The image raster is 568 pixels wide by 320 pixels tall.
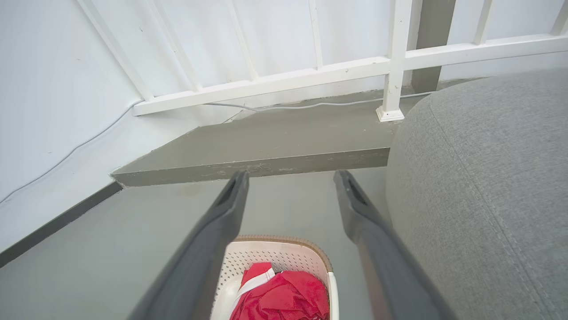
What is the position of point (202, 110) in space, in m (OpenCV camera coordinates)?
(-0.336, -0.205, 0.892)

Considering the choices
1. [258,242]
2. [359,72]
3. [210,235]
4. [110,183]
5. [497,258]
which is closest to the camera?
[210,235]

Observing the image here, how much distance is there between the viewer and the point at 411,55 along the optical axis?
1.804ft

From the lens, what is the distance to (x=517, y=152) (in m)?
0.192

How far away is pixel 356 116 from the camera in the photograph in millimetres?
712

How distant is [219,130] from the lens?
0.855m

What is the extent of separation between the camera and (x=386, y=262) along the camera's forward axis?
0.209 feet

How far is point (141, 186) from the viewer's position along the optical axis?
0.825 meters

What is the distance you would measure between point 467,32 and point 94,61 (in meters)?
1.140

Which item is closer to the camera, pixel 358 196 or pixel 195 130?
pixel 358 196

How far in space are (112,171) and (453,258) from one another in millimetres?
997

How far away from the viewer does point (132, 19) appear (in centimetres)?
64.2

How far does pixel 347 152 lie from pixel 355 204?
0.547 meters

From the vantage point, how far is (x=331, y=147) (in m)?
0.634

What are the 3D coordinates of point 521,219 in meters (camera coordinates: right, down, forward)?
(0.186, 0.047, 0.162)

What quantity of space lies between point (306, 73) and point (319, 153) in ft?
0.752

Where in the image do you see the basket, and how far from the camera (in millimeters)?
(266, 258), 432 millimeters

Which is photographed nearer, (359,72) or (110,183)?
(359,72)
